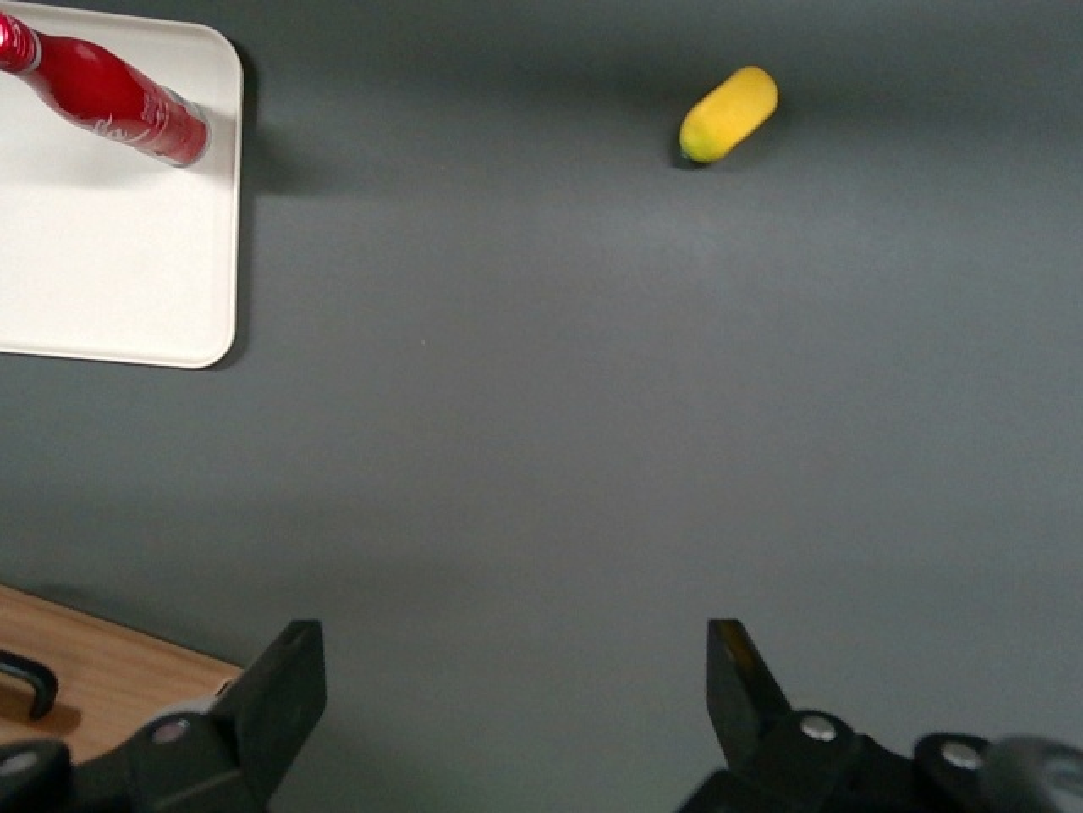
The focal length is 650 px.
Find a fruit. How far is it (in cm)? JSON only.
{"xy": [726, 117], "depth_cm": 50.5}
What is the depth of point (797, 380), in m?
0.582
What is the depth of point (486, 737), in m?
0.610
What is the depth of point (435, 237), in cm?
54.4
